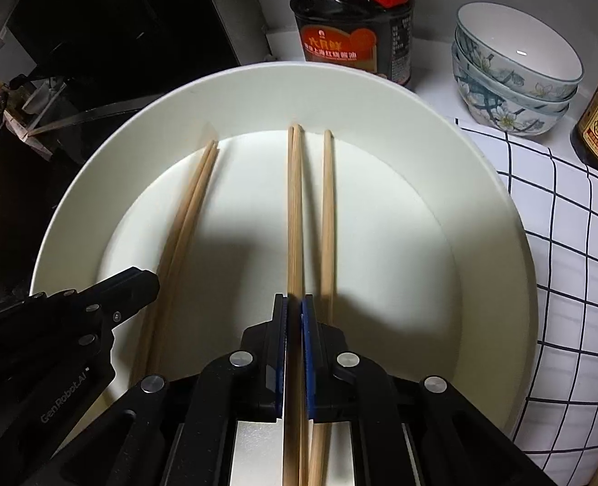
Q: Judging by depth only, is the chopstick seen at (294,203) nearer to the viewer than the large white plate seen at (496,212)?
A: no
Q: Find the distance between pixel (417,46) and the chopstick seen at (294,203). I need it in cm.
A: ~23.2 centimetres
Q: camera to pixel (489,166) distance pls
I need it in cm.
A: ~9.9 centimetres
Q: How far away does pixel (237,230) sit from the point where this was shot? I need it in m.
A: ~0.178 metres
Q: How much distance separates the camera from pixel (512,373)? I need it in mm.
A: ~74 millimetres
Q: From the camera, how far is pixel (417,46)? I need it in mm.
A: ~224 millimetres
